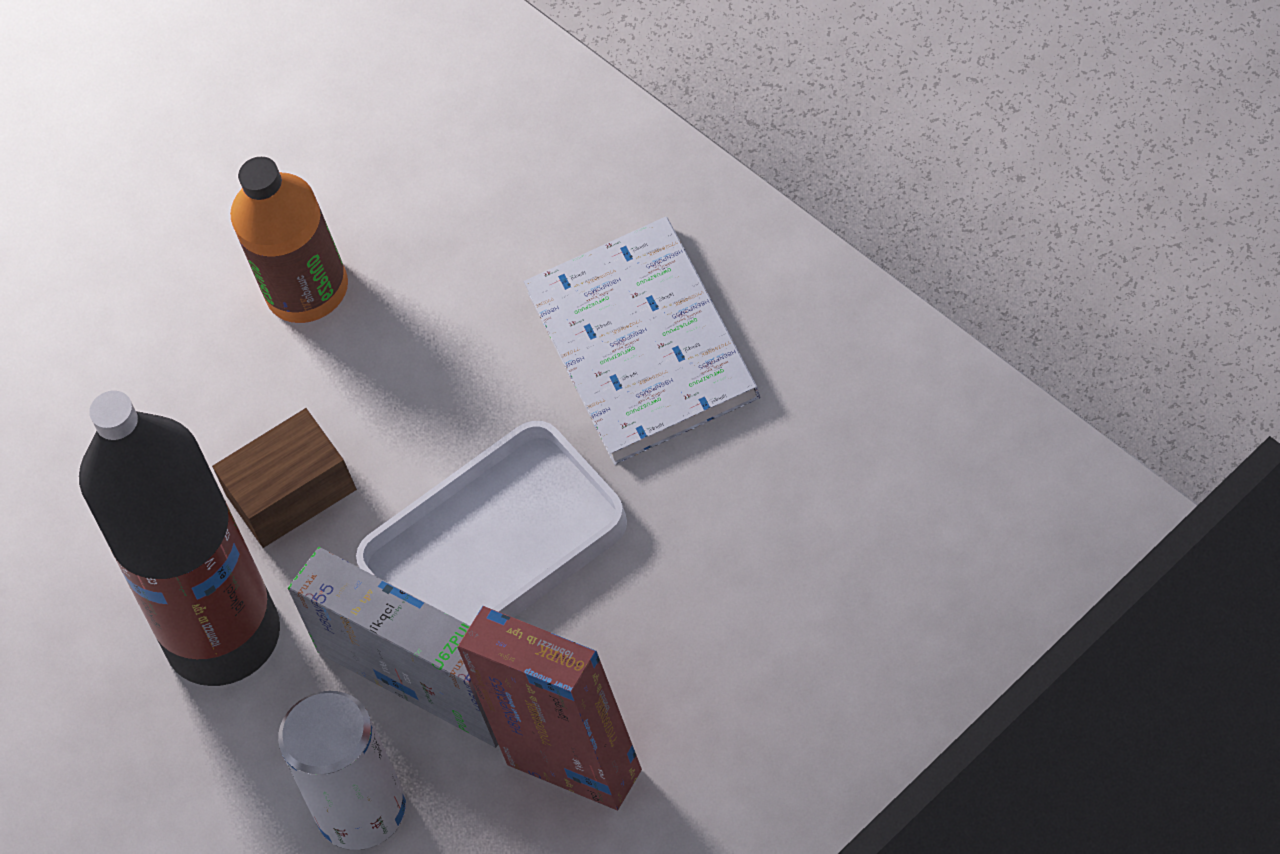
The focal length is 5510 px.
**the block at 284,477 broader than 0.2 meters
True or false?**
False.

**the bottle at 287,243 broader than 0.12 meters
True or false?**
False.

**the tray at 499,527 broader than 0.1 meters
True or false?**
True.

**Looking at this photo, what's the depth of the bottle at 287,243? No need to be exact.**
4.1 meters.

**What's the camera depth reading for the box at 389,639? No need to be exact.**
3.9 meters.

